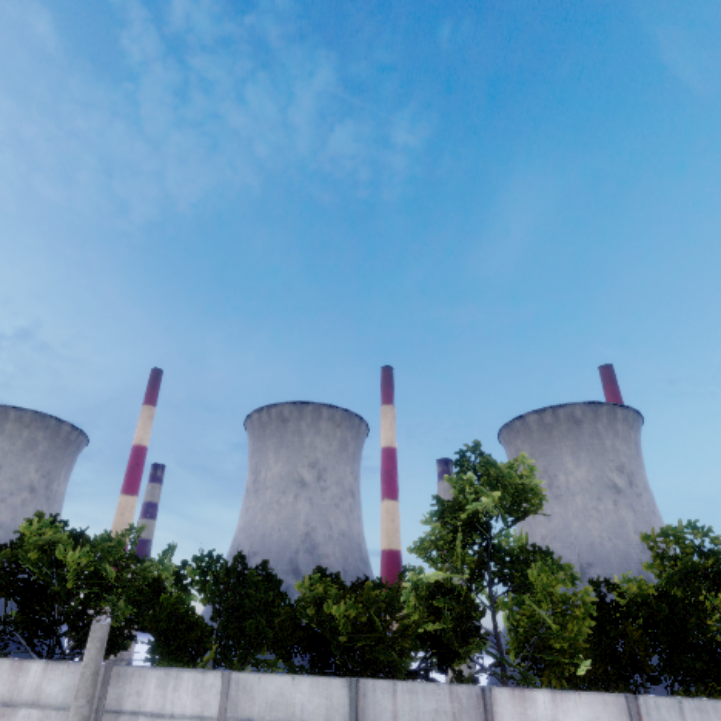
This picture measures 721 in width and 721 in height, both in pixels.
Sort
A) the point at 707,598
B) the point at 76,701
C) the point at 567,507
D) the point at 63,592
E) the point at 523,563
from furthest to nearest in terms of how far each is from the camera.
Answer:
the point at 567,507 → the point at 707,598 → the point at 63,592 → the point at 523,563 → the point at 76,701

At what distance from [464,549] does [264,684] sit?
24.6 feet

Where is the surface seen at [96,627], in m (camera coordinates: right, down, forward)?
(-5.92, 6.09, 10.02)

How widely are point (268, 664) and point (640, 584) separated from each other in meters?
13.4

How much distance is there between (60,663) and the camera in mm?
10582

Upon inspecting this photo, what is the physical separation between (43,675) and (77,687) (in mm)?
1894

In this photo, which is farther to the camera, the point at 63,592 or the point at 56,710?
the point at 63,592

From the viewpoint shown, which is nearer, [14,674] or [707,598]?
[14,674]

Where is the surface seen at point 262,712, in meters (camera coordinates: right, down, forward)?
(-2.17, 7.89, 10.05)

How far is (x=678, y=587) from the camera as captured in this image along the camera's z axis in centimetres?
1654

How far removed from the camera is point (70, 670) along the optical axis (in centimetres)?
1049

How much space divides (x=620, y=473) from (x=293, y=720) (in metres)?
84.5

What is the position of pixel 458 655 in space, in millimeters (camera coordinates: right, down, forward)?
(2531, 7924, 12581)

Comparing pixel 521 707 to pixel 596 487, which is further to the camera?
pixel 596 487

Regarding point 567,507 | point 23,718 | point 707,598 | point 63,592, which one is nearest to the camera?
point 23,718

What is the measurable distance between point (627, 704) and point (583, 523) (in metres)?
75.7

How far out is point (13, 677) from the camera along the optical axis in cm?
1043

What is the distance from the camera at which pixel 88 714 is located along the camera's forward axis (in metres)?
9.26

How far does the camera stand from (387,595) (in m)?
14.4

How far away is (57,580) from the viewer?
1511cm

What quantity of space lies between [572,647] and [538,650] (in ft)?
2.72

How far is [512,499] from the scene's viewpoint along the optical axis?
14.8m

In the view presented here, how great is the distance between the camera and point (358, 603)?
14072mm
